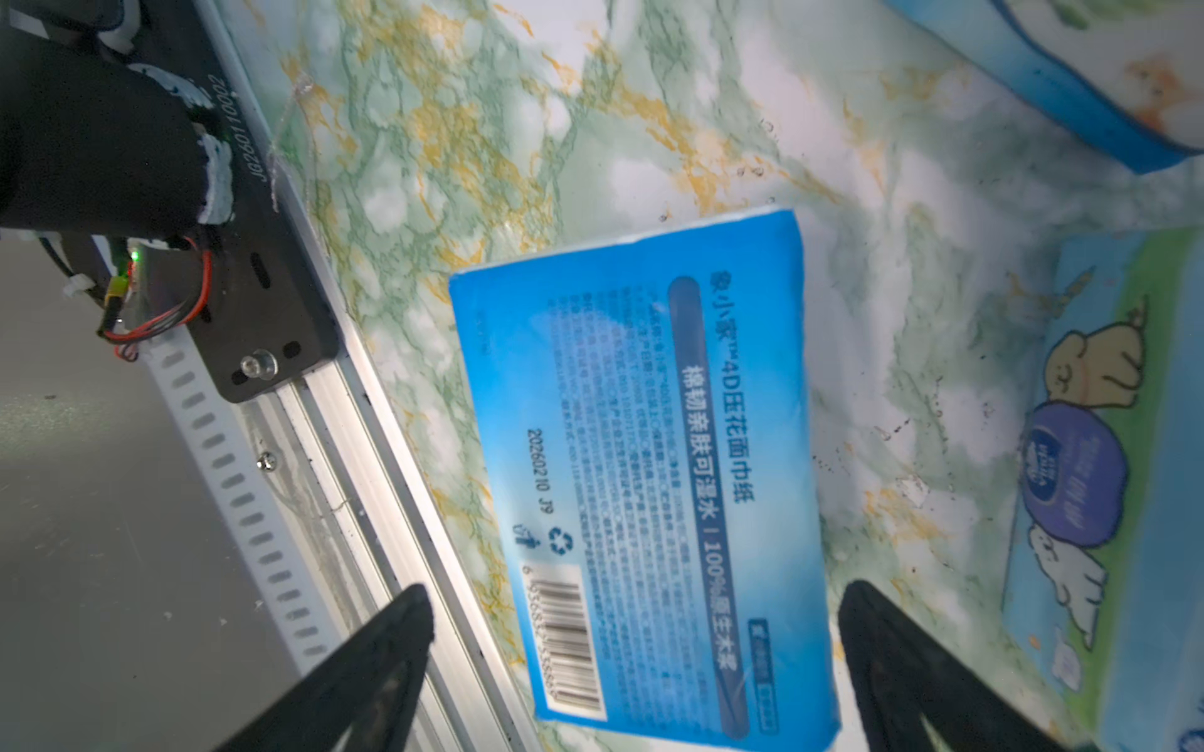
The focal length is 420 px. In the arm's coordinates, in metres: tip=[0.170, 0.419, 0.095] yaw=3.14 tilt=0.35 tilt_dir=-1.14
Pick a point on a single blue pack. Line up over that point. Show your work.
Single blue pack: pixel (638, 457)
Going straight down, the gripper lands at: (642, 542)
Error right in the picture ≈ 0.000 m
Error up in the picture ≈ 0.025 m
Picture right, in the arm's axes = (cos(yaw), sin(yaw)) = (cos(3.14), sin(3.14)) = (-1.000, 0.002)
Picture up, in the arm's axes = (-sin(yaw), cos(yaw)) = (-0.002, -1.000)
Move = error right * picture right + error up * picture up = 0.000 * (-1.000, 0.002) + 0.025 * (-0.002, -1.000) = (0.000, -0.025) m
New position = tip + move = (0.170, 0.419) + (0.000, -0.025) = (0.170, 0.394) m
Length of the move = sqrt(0.000^2 + (-0.025)^2) = 0.025 m
Lined up before moving (within 0.02 m)? 0.025 >= 0.02, so no
